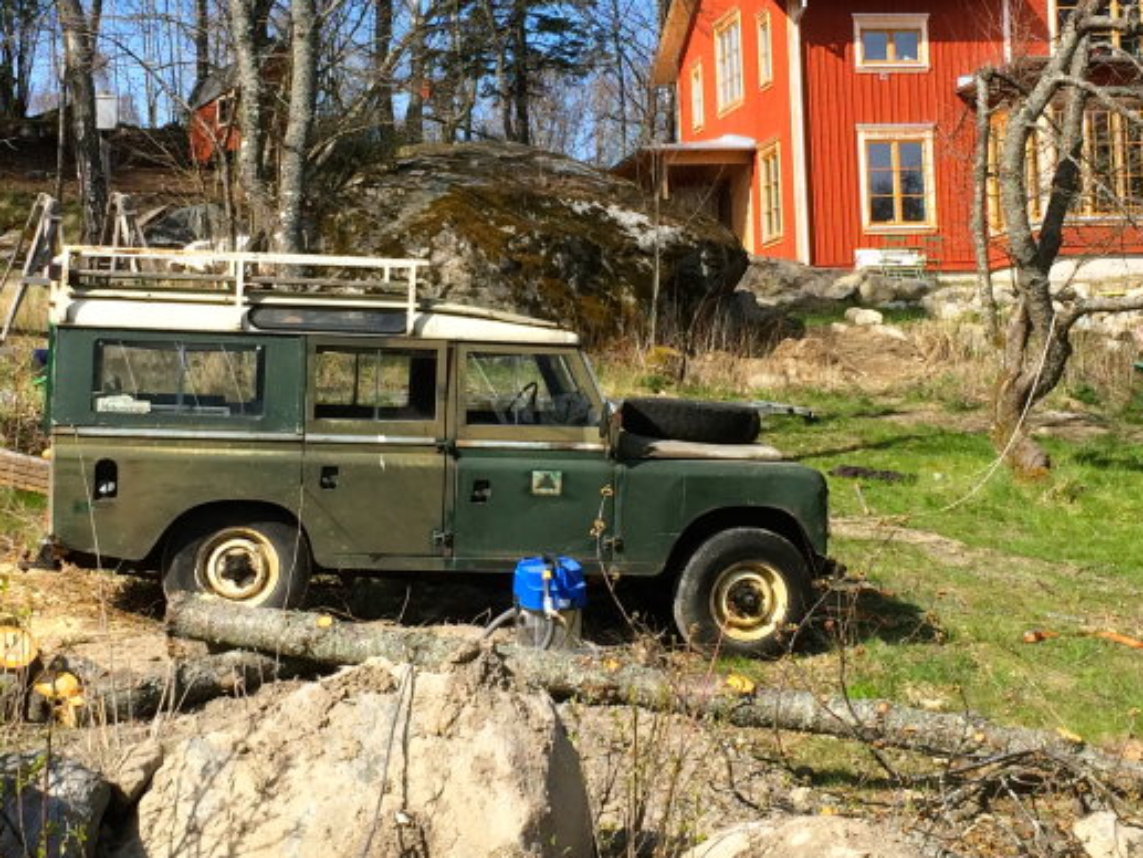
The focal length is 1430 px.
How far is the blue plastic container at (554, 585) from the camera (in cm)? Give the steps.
Edge pixels: (511, 585), (586, 585)
True span ≈ 36.1 cm
Span in the image = 586 − 511 = 75 px
Depth = focal length × true span / span in the image = 1430 × 36.1 / 75 = 688.3 cm
